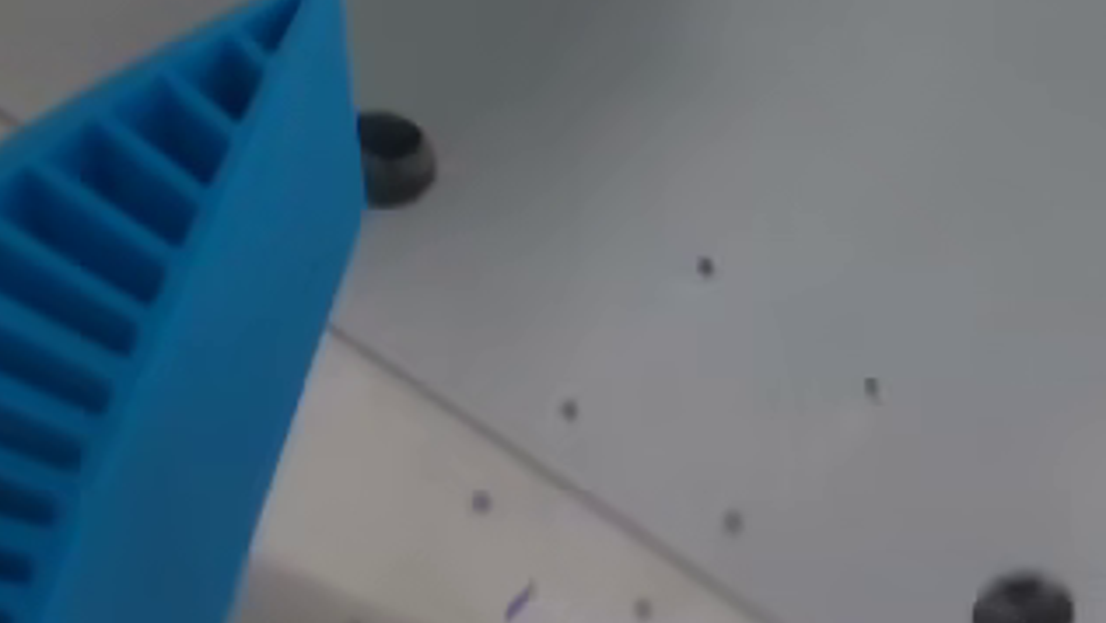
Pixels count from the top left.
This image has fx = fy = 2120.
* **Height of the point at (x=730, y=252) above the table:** 0.0 inches
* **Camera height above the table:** 11.6 inches
